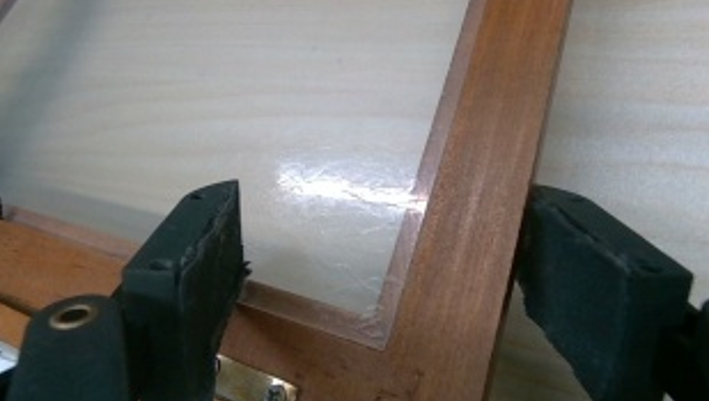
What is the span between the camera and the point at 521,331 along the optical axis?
0.127 metres

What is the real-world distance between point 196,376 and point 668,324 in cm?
6.5

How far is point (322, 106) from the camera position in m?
0.177

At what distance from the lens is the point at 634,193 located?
130 millimetres

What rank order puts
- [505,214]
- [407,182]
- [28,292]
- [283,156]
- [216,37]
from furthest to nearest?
[216,37] → [283,156] → [407,182] → [28,292] → [505,214]

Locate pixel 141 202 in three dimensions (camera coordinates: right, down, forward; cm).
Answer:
(-8.4, 0.1, 19.2)

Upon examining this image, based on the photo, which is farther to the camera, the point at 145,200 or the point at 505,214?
the point at 145,200

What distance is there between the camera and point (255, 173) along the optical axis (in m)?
0.177

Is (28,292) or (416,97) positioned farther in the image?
(416,97)

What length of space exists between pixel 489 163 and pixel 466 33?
9.1 centimetres

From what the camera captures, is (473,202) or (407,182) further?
(407,182)

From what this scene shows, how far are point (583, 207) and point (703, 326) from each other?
0.024m

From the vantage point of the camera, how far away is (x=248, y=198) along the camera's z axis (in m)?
0.174

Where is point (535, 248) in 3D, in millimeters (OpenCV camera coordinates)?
(31, 8, 86)

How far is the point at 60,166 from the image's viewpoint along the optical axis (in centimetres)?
21.9

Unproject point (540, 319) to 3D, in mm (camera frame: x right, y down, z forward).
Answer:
(32, 20, 87)

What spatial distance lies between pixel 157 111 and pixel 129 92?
2.3cm

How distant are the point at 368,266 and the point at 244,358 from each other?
69 mm

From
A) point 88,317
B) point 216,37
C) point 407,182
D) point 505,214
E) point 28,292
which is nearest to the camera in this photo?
point 88,317

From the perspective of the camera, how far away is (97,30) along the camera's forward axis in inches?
9.75

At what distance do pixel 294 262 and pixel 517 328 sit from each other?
69 mm

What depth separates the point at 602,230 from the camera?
0.244 feet

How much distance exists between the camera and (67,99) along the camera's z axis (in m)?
0.236
